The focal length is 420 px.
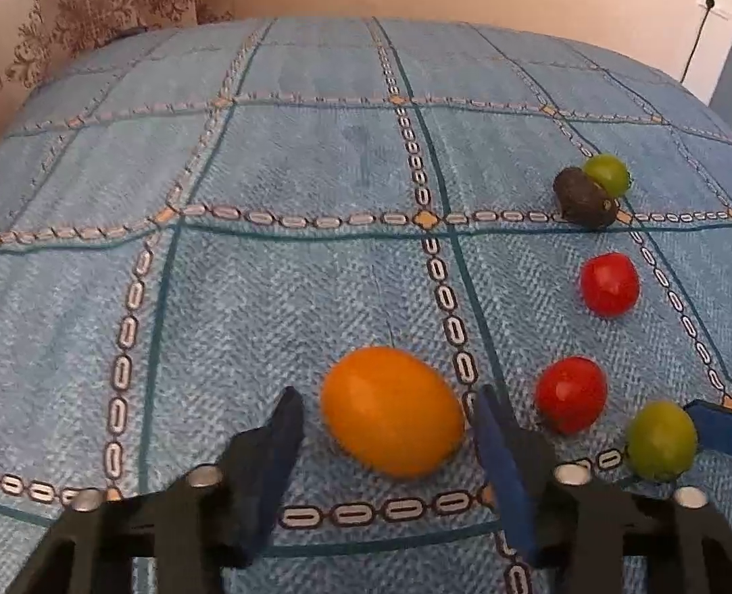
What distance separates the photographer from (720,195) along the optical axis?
0.768 feet

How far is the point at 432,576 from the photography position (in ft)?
0.34

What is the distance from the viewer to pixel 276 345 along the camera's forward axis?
0.15 meters

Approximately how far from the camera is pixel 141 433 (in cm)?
12.1

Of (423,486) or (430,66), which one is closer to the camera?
(423,486)

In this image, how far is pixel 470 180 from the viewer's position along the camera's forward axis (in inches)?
8.65

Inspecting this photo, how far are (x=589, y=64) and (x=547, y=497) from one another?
495mm

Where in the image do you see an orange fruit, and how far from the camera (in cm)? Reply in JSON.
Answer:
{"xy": [393, 411], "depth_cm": 10.8}

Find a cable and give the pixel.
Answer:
(693, 49)

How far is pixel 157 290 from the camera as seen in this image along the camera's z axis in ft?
0.51

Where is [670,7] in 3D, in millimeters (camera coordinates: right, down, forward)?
(984, -952, 820)

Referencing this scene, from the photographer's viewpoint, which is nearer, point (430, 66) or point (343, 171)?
point (343, 171)

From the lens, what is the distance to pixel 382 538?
0.362 feet

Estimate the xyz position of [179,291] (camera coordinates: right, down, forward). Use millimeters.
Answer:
(-76, -2, 157)

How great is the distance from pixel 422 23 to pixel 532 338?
448 mm

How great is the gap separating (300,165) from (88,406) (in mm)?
160

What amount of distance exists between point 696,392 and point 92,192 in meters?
0.33

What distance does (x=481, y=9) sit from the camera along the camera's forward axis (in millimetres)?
940

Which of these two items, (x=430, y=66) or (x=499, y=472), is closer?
(x=499, y=472)
